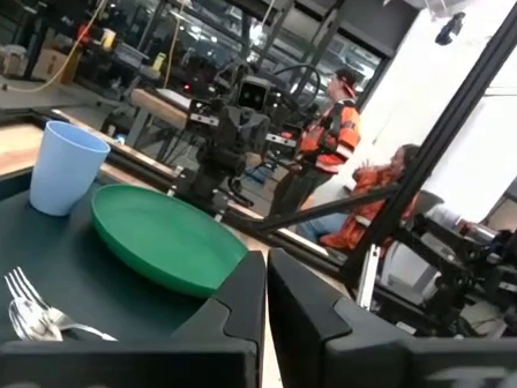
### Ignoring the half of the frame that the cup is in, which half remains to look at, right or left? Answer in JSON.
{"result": "right"}

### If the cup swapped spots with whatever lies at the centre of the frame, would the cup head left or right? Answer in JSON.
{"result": "right"}

